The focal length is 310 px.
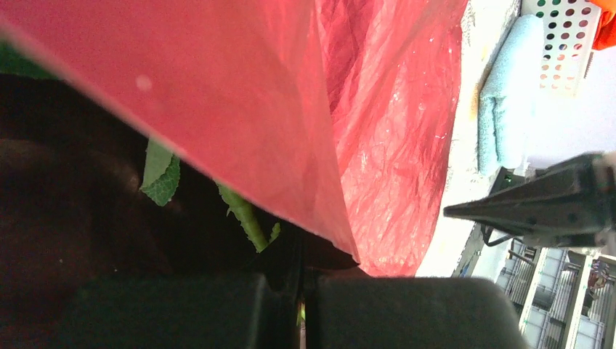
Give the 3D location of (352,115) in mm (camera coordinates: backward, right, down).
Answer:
(-162, 22, -32)

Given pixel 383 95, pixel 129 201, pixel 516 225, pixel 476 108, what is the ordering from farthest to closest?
pixel 476 108 → pixel 516 225 → pixel 383 95 → pixel 129 201

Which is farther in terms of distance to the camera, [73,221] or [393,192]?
[393,192]

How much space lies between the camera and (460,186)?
0.385m

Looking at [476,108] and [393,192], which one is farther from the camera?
[476,108]

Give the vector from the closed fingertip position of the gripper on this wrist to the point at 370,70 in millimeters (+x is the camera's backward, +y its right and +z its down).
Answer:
(-12, 33, -74)

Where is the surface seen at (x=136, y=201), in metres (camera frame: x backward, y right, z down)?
(-0.100, -0.056, 0.007)

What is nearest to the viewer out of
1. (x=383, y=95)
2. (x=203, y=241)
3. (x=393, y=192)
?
(x=203, y=241)

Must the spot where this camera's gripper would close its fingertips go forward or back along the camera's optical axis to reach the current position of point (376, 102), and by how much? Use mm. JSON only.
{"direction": "forward", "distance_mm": 32}

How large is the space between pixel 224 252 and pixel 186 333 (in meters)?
0.101

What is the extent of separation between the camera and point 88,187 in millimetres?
89

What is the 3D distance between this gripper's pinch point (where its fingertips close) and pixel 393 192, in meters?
0.092

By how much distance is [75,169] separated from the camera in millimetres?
86

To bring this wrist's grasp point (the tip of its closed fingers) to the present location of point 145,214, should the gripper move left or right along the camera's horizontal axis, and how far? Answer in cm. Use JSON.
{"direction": "left", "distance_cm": 5.2}

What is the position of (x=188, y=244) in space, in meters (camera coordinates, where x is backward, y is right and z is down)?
(-0.116, -0.045, 0.025)

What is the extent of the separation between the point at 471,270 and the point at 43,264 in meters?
0.615

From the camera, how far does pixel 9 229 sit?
0.077 metres

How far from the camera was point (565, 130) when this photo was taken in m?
0.752

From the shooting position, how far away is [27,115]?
7.4cm

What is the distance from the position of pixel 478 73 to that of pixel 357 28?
257mm

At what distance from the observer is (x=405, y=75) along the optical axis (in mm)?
204

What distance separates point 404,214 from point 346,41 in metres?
0.140

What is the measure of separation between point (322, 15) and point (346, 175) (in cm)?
8.3

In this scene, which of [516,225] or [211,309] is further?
[516,225]

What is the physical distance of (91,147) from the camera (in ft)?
0.284

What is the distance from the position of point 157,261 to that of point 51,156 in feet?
0.152

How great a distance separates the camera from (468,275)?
541mm
